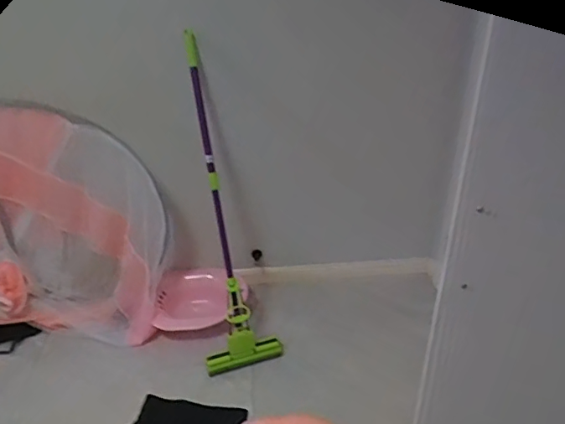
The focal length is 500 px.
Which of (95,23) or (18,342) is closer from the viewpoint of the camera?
(95,23)

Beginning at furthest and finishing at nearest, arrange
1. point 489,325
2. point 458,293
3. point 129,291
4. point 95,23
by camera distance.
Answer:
point 129,291, point 95,23, point 489,325, point 458,293

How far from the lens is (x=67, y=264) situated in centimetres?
194.5

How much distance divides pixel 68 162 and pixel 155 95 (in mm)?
428

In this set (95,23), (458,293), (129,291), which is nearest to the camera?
(458,293)

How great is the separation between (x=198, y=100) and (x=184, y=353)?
0.878 meters

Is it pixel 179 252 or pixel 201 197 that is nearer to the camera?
pixel 201 197

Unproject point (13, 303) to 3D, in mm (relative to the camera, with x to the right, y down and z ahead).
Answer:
(-1039, 355, 1942)

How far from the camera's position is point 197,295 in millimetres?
2089

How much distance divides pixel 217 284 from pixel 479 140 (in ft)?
5.079

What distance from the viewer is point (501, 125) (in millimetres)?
558

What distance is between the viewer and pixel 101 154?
5.902ft

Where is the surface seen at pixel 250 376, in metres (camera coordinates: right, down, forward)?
(-0.113, 0.574, 1.751)

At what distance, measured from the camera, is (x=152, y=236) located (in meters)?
1.892

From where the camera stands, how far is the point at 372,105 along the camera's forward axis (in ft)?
3.301

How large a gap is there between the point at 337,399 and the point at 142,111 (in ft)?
4.083

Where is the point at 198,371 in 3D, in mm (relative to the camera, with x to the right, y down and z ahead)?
(-294, 558, 1754)

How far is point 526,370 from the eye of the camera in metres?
0.900

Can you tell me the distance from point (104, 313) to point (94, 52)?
3.155ft

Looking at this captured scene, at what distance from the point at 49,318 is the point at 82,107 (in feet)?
2.760

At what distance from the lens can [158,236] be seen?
1.904 m

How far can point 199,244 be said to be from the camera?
77.27 inches

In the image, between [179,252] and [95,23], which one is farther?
[179,252]
